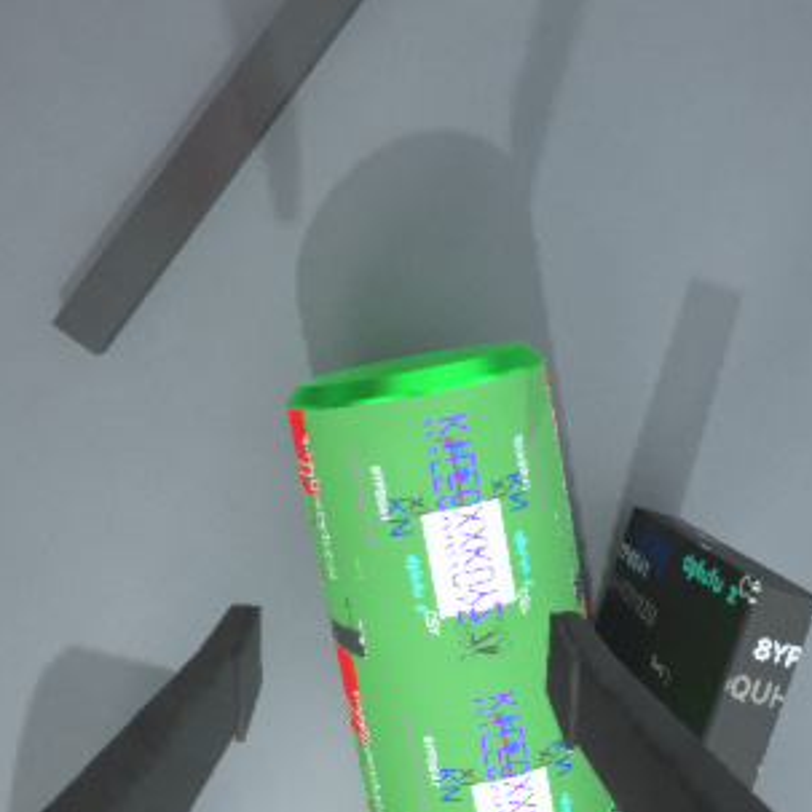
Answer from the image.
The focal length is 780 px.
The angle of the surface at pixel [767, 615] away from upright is 89 degrees.
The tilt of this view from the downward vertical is 8 degrees.
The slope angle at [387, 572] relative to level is 30 degrees.
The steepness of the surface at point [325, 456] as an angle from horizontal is 50 degrees.
